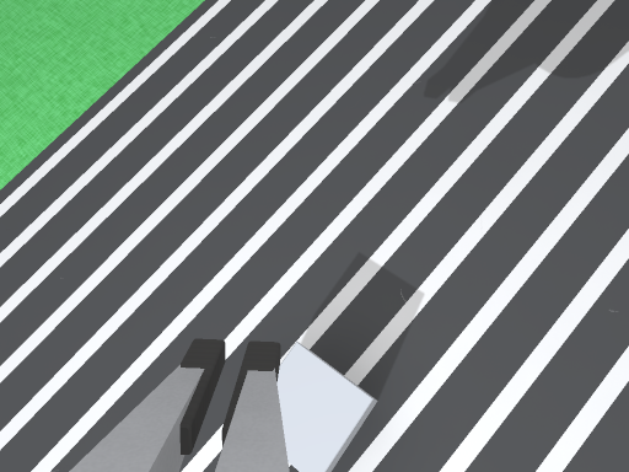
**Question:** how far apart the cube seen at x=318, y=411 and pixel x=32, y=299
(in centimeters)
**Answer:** Roughly 19.9 cm.

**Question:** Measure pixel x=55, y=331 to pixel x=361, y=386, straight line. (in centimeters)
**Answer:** Roughly 18.2 cm.

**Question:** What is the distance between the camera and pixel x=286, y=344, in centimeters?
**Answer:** Roughly 25.2 cm.

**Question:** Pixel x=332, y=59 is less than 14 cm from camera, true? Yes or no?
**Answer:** No.

